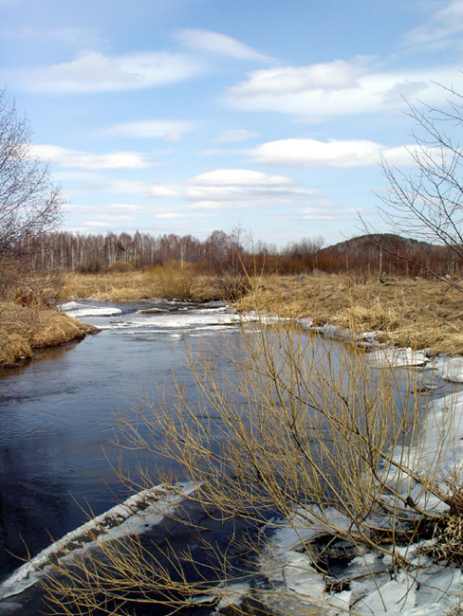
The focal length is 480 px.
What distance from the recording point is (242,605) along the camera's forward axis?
3414 millimetres

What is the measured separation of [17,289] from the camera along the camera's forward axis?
15.3 m

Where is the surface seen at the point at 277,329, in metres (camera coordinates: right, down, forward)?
(0.36, 0.17, 3.75)

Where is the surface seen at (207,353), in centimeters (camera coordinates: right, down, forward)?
(-64, 120, 1288)

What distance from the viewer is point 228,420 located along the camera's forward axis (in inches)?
150

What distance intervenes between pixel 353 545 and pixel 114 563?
184 centimetres

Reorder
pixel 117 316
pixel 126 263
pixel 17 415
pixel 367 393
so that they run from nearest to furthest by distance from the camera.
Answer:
pixel 367 393
pixel 17 415
pixel 117 316
pixel 126 263

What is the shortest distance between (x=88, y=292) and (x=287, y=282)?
16.7 metres

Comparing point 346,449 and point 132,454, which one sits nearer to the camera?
point 346,449

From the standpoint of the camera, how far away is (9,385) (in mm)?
9867

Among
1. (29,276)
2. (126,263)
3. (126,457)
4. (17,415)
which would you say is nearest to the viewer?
(126,457)

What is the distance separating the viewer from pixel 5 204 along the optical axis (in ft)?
37.3

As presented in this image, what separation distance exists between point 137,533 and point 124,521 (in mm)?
292

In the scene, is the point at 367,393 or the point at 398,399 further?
the point at 398,399

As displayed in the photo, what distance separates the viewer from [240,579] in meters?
3.71

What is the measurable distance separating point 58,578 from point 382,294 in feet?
59.4

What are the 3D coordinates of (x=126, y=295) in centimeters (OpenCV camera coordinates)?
(-728, -89, 3369)

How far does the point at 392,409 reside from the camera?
3684 millimetres

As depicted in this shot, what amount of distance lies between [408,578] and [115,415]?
5.47 meters

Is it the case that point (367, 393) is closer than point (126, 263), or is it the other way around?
point (367, 393)

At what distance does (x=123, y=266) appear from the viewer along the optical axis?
57.1m

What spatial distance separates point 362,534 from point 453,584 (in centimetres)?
60

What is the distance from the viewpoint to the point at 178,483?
512cm
